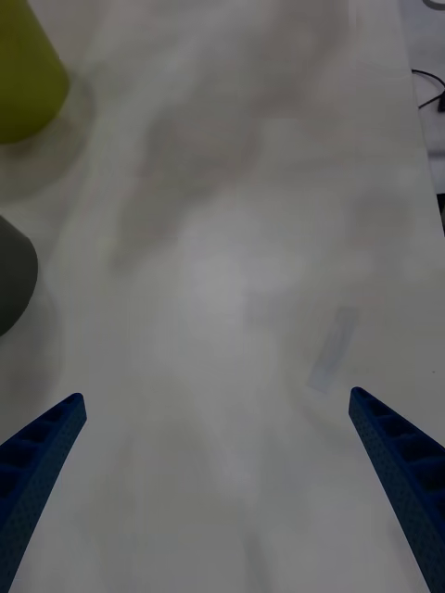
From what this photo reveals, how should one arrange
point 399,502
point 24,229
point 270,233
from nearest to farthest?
point 399,502 → point 270,233 → point 24,229

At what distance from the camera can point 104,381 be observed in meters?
0.369

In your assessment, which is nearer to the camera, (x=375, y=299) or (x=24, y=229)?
(x=375, y=299)

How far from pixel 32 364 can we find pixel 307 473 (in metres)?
0.303

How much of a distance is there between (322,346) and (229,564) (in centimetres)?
19.7

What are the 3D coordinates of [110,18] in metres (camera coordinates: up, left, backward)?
(0.414, 0.163, -0.534)

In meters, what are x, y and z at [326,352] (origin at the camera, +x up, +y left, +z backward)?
(-0.049, -0.097, -0.333)

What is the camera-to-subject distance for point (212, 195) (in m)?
0.410

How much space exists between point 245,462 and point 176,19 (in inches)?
22.49

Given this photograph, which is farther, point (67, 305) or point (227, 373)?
point (67, 305)

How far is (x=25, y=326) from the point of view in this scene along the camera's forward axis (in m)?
0.415

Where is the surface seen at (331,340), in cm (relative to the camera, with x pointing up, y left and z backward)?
(-3.9, -10.2, -33.5)

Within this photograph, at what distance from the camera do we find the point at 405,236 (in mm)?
351

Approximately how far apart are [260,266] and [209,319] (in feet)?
0.248

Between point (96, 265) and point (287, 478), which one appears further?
point (96, 265)

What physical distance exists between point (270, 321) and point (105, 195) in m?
0.255

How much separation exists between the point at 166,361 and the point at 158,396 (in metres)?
0.034

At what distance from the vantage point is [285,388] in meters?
0.331

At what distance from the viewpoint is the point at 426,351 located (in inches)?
12.45

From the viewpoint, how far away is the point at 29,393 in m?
0.388

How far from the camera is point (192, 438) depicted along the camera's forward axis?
1.098 feet

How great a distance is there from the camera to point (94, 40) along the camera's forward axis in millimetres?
528

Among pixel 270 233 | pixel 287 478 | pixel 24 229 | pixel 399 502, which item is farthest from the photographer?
pixel 24 229
